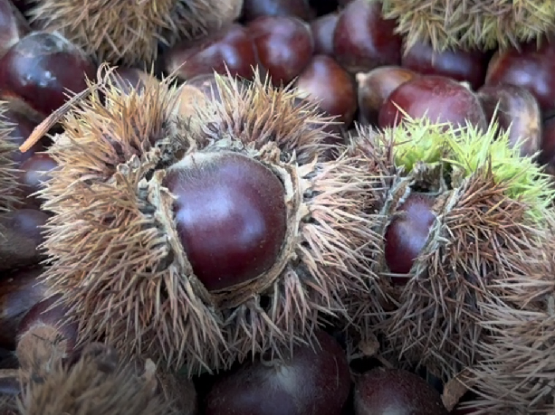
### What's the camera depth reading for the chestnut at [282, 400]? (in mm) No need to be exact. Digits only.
201

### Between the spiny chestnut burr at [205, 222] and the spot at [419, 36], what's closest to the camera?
spiny chestnut burr at [205, 222]

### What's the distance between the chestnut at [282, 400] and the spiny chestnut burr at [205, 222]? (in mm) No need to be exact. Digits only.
45

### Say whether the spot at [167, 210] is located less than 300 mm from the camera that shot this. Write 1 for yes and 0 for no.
1

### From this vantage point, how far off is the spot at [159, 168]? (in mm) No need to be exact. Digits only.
185

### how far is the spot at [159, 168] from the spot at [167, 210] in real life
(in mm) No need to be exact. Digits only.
11

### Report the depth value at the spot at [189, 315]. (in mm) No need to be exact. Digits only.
180

